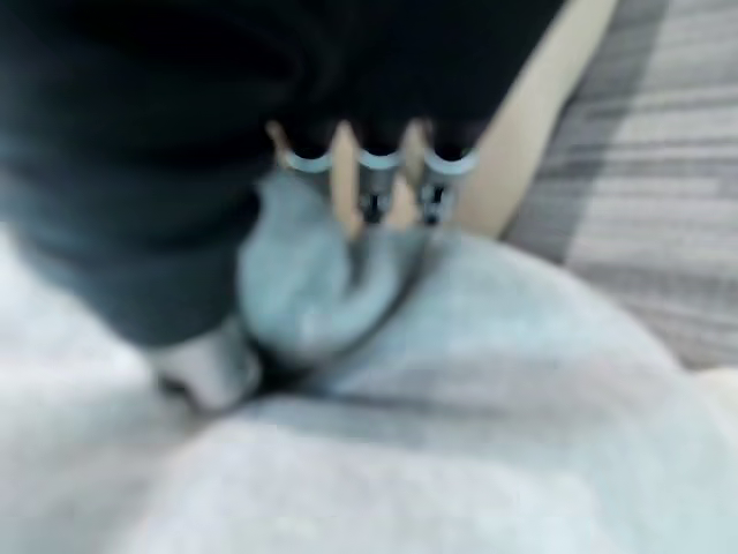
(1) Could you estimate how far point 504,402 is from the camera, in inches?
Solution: ~3.4 inches
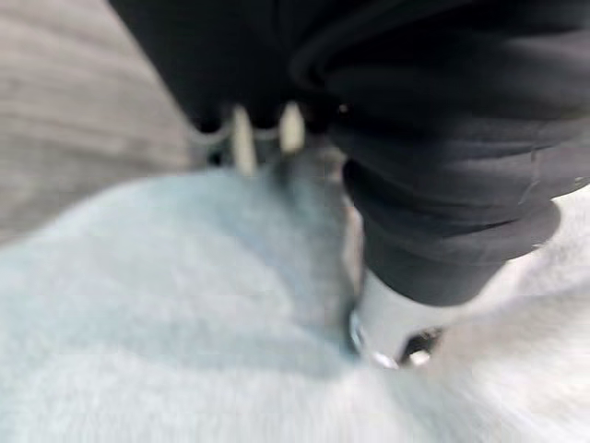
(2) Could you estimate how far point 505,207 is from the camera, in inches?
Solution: ~2.5 inches
